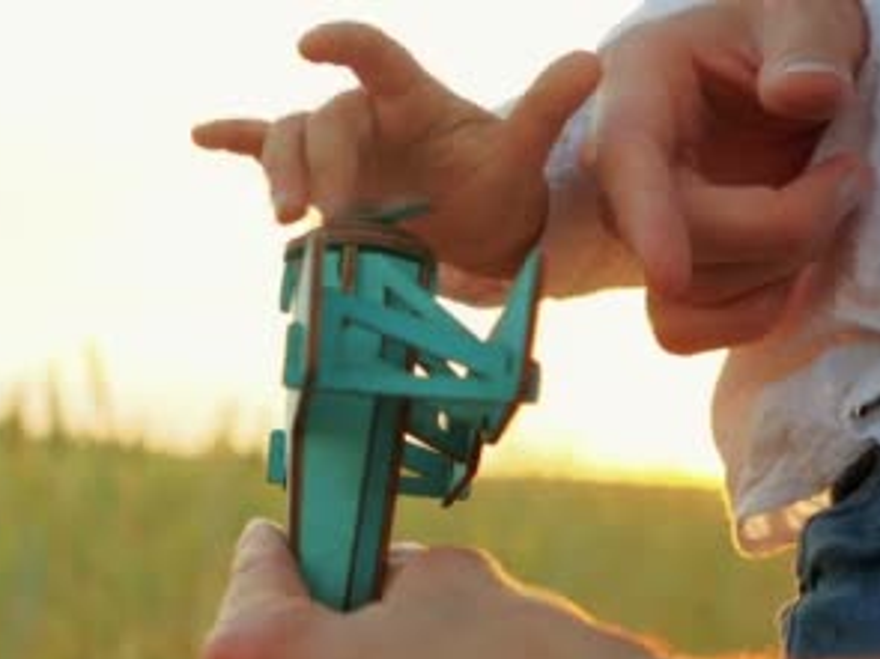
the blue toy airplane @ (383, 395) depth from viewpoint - 554 millimeters
